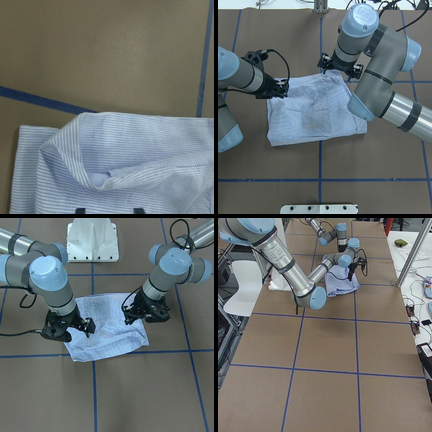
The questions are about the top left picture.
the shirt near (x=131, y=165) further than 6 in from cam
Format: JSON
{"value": true}
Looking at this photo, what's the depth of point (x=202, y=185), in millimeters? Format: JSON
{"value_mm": 248}
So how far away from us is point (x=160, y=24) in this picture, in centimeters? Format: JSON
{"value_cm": 28.6}
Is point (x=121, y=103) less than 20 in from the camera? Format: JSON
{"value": true}
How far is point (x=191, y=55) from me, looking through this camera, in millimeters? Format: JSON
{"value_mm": 303}
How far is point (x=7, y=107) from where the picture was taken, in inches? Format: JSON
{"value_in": 7.9}
